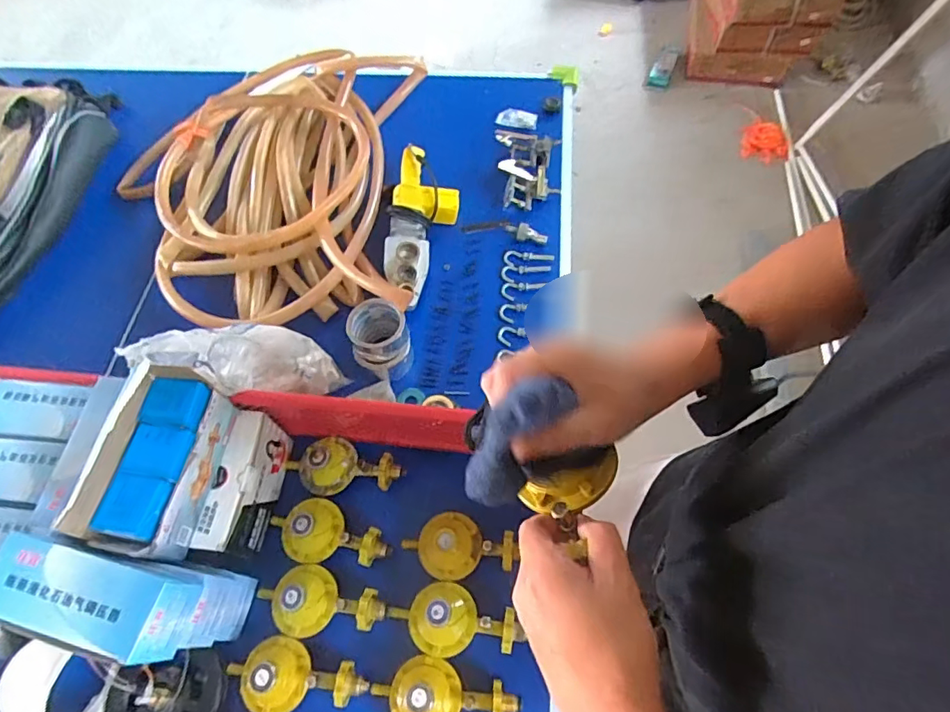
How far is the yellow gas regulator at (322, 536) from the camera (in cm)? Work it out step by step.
Edge pixels: (275, 525), (379, 530)
Real size ≈ 13.9 cm
Apparent size = sqrt((379 - 275)^2 + (530 - 525)^2) = 104 px
Focal length ≈ 520 px
Distance from the camera = focal length * real size / apparent size = 520 * 13.9 / 104 = 69.5 cm
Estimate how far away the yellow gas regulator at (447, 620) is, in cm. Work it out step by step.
Edge pixels: (387, 617), (511, 608)
Real size ≈ 15.2 cm
Apparent size = sqrt((511 - 387)^2 + (617 - 608)^2) = 124 px
Distance from the camera = focal length * real size / apparent size = 520 * 15.2 / 124 = 63.7 cm
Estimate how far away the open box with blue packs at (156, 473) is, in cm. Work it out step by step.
Edge pixels: (190, 370), (102, 551)
Real size ≈ 23.1 cm
Apparent size = sqrt((190 - 102)^2 + (551 - 370)^2) = 201 px
Distance from the camera = focal length * real size / apparent size = 520 * 23.1 / 201 = 59.8 cm
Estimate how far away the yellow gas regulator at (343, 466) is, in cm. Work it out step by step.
Edge pixels: (287, 469), (393, 457)
Real size ≈ 15.2 cm
Apparent size = sqrt((393 - 287)^2 + (469 - 457)^2) = 107 px
Distance from the camera = focal length * real size / apparent size = 520 * 15.2 / 107 = 73.9 cm
